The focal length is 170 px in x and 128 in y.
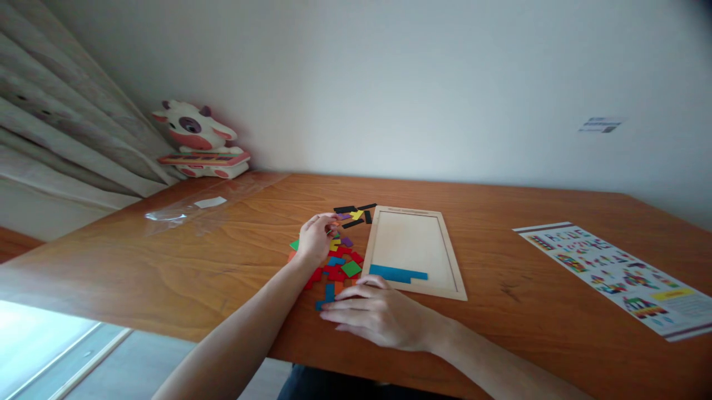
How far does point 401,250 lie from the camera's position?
36.7cm

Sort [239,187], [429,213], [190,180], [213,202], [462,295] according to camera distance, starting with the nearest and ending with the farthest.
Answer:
[462,295] < [429,213] < [213,202] < [239,187] < [190,180]

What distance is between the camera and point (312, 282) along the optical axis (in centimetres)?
31.2

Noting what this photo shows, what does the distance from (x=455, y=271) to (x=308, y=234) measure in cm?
29.2

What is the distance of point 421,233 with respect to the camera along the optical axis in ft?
1.354

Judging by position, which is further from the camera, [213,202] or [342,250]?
[213,202]

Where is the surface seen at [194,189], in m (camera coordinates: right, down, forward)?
(-0.574, -0.053, 0.628)

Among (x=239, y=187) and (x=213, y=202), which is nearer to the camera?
(x=213, y=202)

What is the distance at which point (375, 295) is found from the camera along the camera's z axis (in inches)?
9.85

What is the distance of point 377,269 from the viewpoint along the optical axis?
1.075 ft

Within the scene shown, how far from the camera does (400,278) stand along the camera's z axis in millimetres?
315

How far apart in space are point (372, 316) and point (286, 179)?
2.012ft

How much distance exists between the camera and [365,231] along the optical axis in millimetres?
422

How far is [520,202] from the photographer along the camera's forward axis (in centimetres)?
51.7

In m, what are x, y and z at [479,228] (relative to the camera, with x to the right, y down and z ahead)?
(0.316, 0.092, 0.433)

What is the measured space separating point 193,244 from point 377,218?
442mm

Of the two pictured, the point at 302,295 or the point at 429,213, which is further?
the point at 429,213

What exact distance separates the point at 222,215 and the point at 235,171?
0.276 metres

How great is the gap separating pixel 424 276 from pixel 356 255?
0.438 feet

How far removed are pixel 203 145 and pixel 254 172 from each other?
20.7cm

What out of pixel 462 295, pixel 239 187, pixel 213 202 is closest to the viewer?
pixel 462 295

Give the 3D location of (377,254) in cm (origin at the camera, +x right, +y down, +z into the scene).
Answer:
(5.1, 14.8, 35.8)

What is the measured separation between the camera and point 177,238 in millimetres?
417
